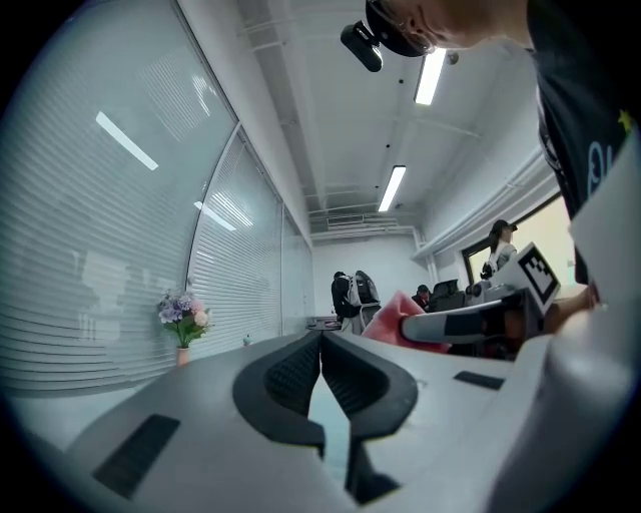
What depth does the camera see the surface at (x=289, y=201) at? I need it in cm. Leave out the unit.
221.7
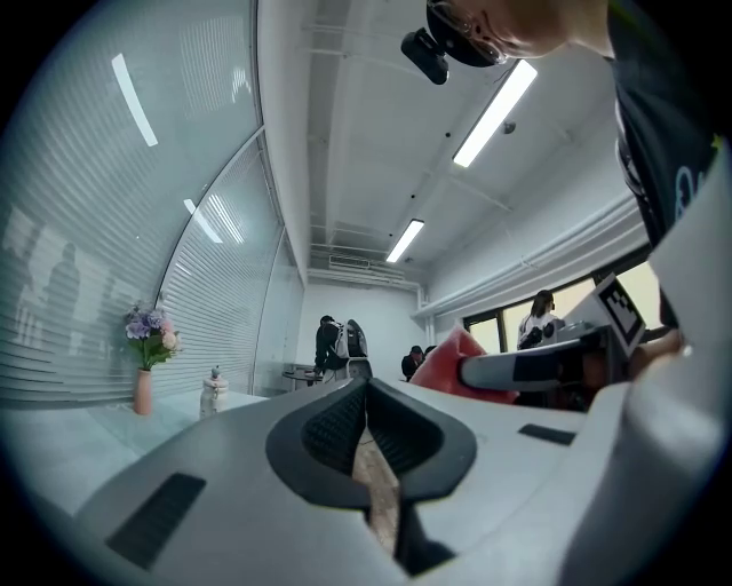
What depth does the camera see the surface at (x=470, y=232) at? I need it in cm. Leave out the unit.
295.4
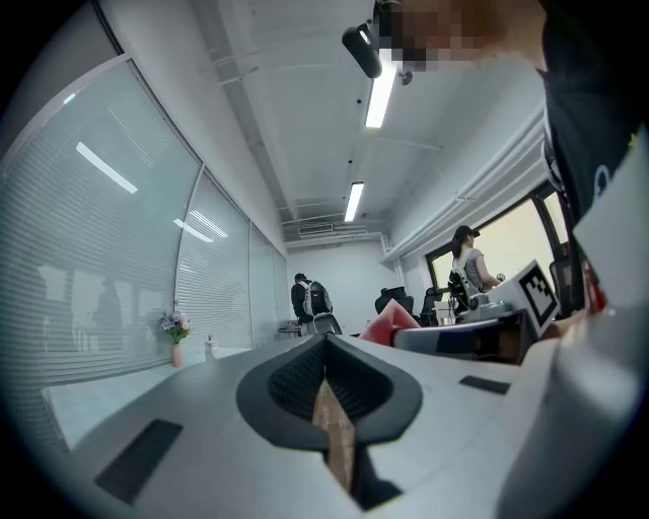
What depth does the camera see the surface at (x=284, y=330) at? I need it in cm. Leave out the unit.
238.7
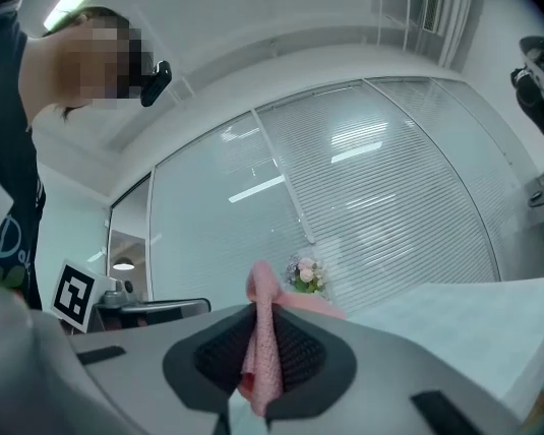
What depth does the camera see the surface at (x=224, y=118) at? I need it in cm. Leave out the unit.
124.8
